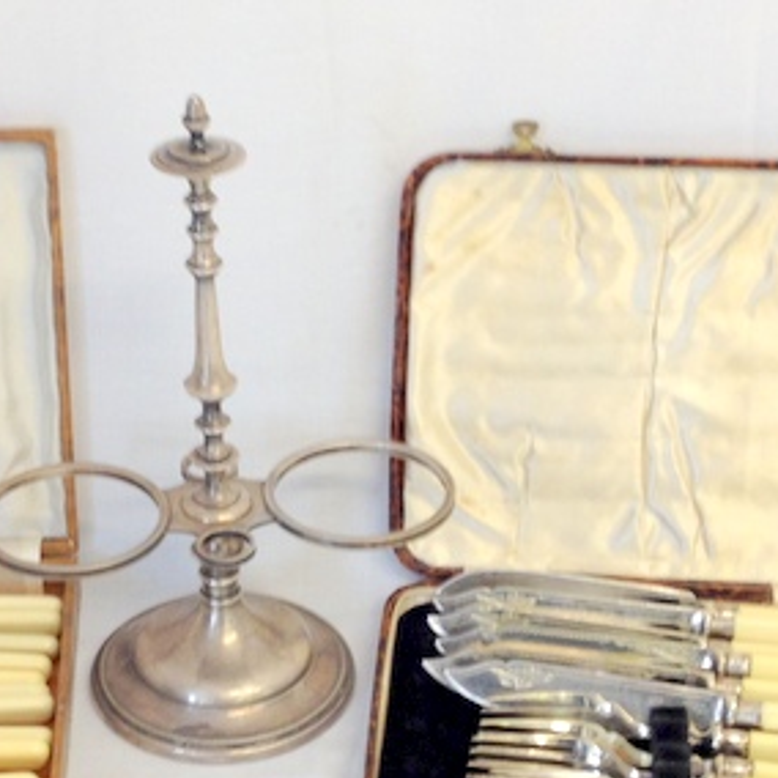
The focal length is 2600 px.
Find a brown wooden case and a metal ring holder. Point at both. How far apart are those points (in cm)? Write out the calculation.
Brown wooden case: at (576, 434), depth ≈ 104.9 cm
Metal ring holder: at (220, 628), depth ≈ 100.0 cm
Difference across the image ≈ 16.2 cm
Depth difference = 104.9 - 100.0 = 4.9 cm
Straight-line distance = √(difference across the image² + depth difference²) = √(16.2² + 4.9²) = 16.9 cm
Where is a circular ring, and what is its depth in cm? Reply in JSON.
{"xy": [75, 565], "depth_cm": 94.3}
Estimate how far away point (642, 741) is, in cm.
96.7
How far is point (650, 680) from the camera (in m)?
0.974
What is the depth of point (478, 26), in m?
1.001
